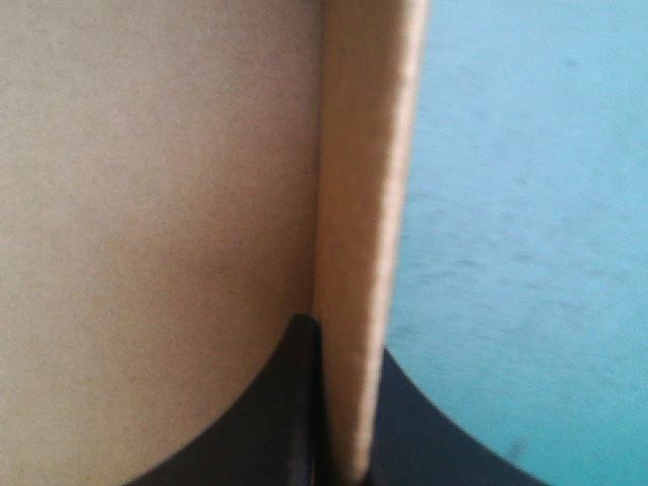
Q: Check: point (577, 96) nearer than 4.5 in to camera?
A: nope
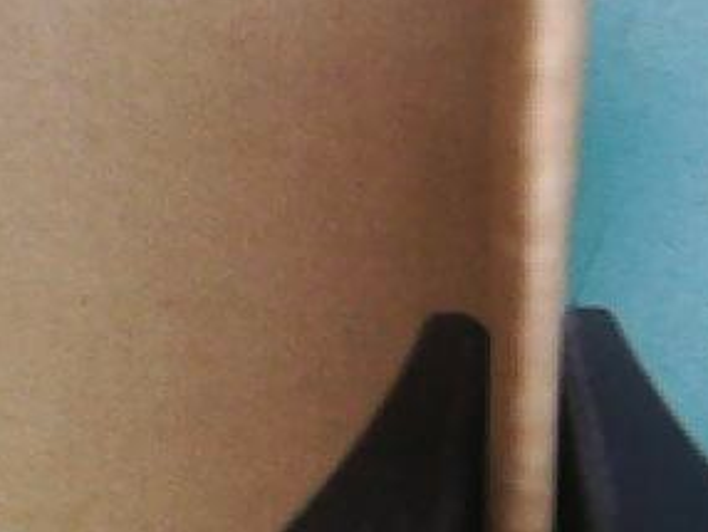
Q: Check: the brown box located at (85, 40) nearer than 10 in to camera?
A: yep
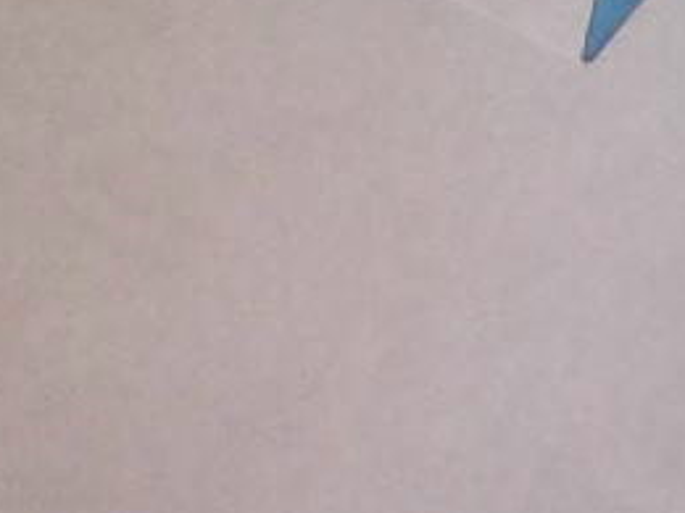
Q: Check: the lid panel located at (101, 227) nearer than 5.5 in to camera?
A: nope
